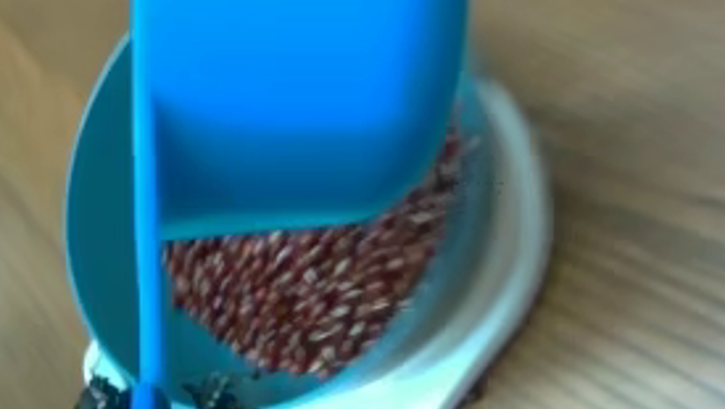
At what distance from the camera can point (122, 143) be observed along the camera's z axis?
1.135 ft

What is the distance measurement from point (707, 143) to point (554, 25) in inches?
2.97

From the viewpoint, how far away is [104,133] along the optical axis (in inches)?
13.38

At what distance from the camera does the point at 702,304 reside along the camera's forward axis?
315 millimetres

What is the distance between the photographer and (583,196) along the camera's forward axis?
13.43 inches

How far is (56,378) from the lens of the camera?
17.52 inches

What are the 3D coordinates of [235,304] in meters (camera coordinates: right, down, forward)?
(-0.050, 0.039, 0.333)

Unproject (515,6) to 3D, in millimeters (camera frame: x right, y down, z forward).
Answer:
(62, -84, 374)

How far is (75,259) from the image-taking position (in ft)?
1.05

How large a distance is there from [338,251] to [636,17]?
0.15m

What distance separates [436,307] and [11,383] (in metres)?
0.29

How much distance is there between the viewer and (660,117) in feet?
1.10

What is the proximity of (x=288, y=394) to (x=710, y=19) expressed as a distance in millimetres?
204

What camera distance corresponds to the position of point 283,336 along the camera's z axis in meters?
0.32

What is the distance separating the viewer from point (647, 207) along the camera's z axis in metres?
0.33

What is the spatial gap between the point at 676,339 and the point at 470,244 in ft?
0.27

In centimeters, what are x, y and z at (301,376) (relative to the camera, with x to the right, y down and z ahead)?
(-2.3, 6.1, 31.7)

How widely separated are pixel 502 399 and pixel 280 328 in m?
0.08
